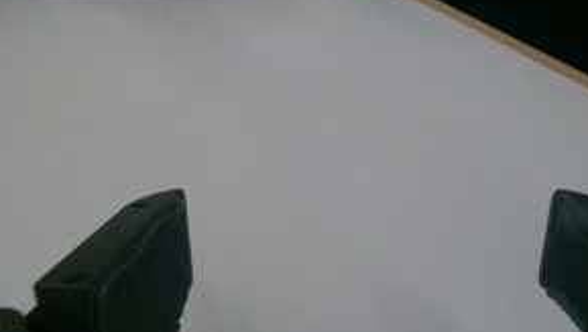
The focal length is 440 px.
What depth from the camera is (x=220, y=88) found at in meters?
0.270

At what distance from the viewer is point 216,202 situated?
198 millimetres

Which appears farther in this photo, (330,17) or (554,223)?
(330,17)

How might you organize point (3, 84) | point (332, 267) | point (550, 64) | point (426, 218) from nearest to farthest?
point (332, 267) < point (426, 218) < point (3, 84) < point (550, 64)

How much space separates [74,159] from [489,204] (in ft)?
0.668

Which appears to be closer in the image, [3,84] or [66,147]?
[66,147]

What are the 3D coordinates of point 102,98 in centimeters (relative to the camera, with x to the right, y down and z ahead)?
(-10.0, -3.5, 24.4)

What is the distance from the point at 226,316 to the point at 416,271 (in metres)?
0.081

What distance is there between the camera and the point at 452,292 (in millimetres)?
178

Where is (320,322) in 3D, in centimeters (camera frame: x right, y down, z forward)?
(1.0, 5.7, 15.9)

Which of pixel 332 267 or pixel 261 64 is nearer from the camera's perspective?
pixel 332 267

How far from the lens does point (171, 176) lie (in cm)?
20.7

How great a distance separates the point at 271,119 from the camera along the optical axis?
255 mm

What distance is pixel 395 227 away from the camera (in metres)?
0.203

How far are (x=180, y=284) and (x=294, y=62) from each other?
0.242m

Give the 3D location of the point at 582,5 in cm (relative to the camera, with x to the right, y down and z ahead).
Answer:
(94.5, -52.6, 138.6)

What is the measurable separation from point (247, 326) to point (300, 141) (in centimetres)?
11.4

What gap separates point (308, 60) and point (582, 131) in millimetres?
206

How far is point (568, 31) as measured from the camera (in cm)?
145.1

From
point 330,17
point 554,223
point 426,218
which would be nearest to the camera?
point 554,223

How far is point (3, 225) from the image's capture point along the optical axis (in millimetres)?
173

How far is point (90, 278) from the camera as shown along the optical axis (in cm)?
6.6

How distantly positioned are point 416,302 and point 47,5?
0.996 feet
